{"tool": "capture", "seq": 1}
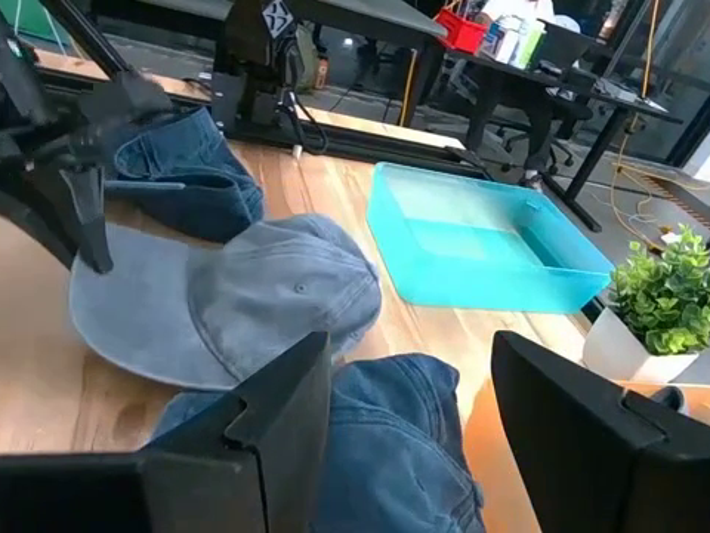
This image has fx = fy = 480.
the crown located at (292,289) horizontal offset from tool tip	5.9 cm left
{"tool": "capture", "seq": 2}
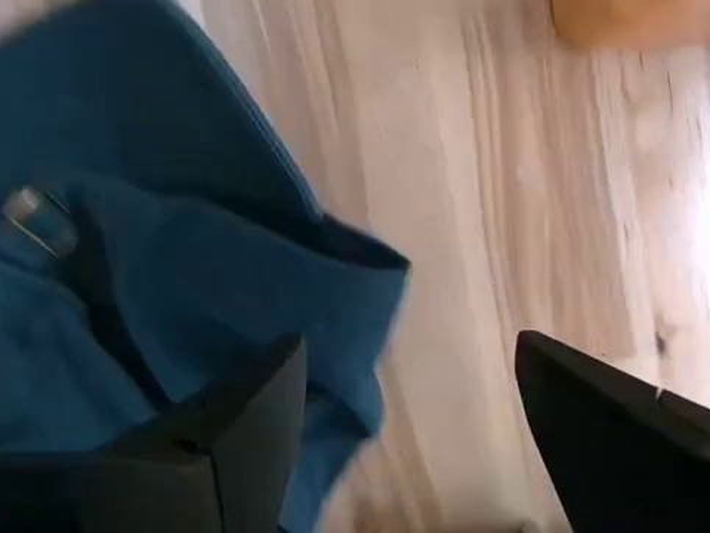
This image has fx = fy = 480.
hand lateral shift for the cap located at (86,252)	11.7 cm left
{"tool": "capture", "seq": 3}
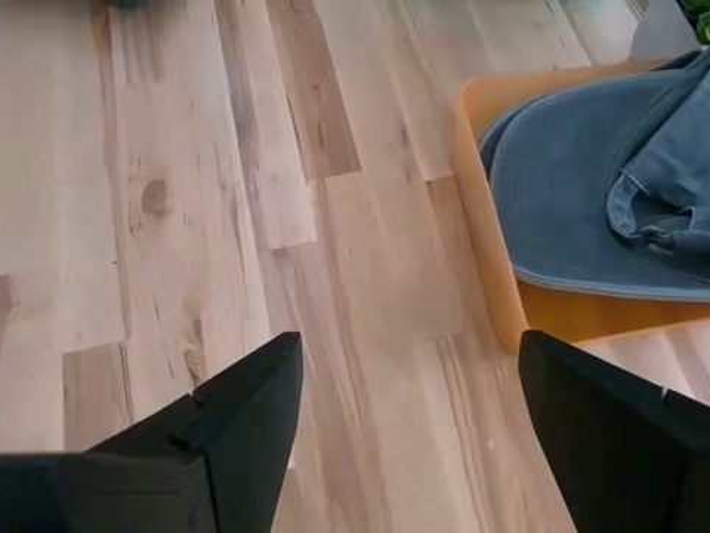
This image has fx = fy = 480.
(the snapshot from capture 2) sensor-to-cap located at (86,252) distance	17.7 cm
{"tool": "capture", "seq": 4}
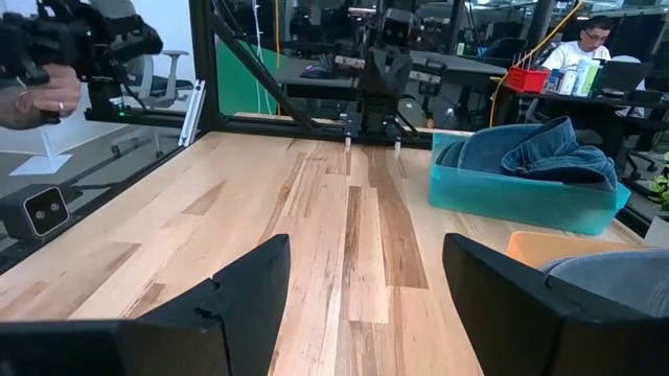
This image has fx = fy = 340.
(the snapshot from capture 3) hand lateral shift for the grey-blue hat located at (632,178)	16.0 cm right
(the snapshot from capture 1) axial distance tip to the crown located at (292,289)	16.0 cm
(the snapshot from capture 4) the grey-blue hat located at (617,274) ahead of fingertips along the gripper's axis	15.4 cm
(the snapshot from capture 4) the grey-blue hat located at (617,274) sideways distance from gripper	23.0 cm right
